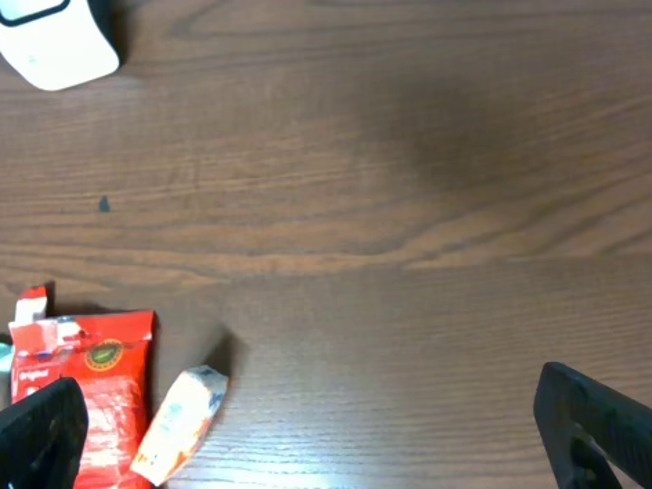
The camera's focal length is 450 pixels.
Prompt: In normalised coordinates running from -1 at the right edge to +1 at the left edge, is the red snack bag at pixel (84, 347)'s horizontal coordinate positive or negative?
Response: Positive.

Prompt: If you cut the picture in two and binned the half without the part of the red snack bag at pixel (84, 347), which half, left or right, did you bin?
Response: Right.

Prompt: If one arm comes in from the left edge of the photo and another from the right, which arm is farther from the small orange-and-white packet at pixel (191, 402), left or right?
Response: Right.

